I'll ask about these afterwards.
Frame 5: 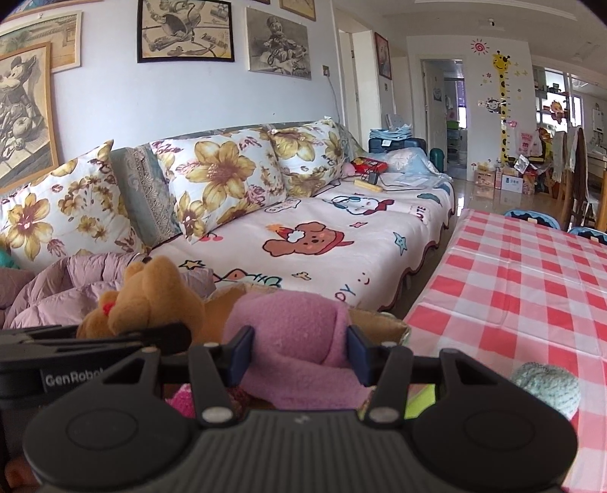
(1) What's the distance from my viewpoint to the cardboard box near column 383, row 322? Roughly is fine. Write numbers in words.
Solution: Twenty-three centimetres.
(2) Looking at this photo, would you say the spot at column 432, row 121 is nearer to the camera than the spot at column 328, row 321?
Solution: No.
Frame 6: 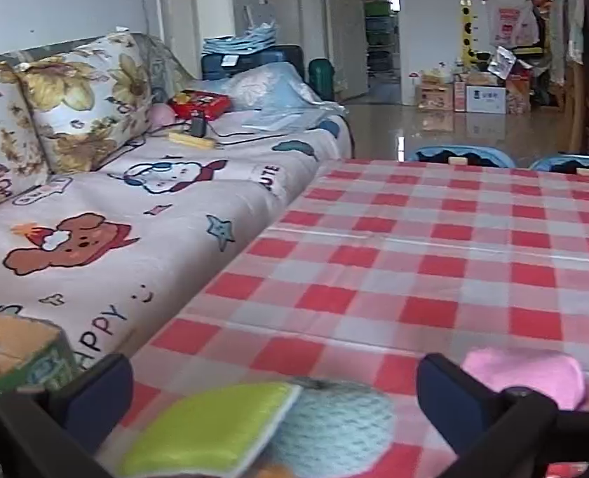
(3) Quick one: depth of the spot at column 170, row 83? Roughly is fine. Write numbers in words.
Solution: Two hundred six centimetres.
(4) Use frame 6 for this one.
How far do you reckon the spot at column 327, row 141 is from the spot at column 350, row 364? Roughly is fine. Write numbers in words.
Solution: One hundred thirty-one centimetres.
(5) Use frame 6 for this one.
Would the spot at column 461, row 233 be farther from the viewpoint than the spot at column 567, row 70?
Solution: No.
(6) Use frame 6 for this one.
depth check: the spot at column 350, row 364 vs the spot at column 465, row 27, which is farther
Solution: The spot at column 465, row 27.
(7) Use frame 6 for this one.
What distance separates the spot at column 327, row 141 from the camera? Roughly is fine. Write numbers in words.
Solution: One hundred sixty-nine centimetres.
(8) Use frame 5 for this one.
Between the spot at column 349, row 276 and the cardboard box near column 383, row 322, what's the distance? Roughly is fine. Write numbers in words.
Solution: Forty-seven centimetres.
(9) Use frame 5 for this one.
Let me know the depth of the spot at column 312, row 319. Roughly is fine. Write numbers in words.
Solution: Thirteen centimetres.
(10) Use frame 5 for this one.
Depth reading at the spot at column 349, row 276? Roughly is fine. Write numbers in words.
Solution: Sixty-nine centimetres.
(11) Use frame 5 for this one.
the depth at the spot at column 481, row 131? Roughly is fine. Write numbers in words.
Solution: Three hundred fourteen centimetres.
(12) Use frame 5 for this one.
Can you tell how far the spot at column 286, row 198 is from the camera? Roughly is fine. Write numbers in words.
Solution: One hundred twenty-eight centimetres.
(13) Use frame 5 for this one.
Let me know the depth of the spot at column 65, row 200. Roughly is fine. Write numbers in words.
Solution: Fifty-six centimetres.
